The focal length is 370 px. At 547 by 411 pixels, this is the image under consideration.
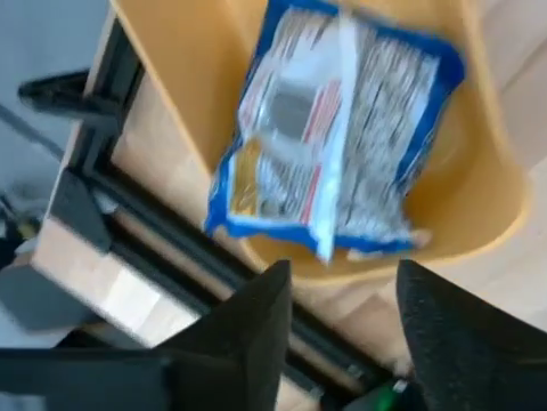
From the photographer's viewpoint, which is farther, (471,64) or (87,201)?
(87,201)

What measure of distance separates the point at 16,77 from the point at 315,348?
1514 mm

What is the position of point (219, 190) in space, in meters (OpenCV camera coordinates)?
(-0.027, -0.008, 0.191)

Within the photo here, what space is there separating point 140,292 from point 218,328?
1.124 feet

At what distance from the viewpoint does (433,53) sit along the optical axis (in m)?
0.177

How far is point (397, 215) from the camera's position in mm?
170

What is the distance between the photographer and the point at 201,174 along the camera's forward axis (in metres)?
0.294

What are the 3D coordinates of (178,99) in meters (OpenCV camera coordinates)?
(-0.046, -0.052, 0.186)

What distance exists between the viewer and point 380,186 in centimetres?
17.1

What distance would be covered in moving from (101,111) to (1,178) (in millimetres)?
1718

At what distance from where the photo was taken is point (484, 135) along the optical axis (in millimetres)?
189

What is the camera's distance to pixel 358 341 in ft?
1.070

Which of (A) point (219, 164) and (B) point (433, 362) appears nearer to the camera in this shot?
(B) point (433, 362)

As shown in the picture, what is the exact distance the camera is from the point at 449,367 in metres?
0.071

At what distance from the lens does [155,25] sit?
0.592ft

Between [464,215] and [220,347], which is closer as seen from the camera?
[220,347]

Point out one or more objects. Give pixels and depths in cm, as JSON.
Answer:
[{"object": "blue-and-white Maruchan noodle packet", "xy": [334, 127], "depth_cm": 16.8}]

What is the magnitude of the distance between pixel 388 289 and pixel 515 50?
0.186m
